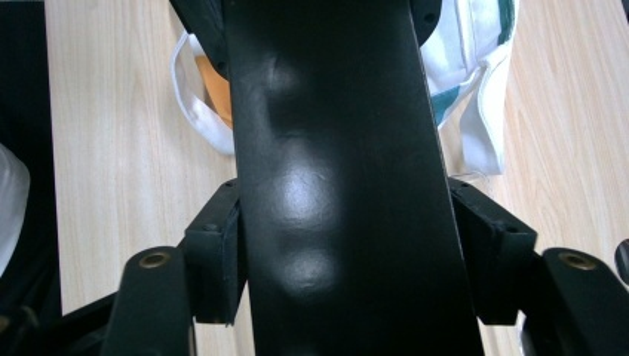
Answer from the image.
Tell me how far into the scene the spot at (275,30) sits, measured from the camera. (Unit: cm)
8.9 cm
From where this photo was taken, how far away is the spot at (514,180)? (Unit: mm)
316 mm
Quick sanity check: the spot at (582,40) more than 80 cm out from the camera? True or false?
false
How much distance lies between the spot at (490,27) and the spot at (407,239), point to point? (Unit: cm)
20.4 cm
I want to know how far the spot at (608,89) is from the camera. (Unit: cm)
35.2 cm
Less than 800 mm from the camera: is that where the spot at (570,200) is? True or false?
true
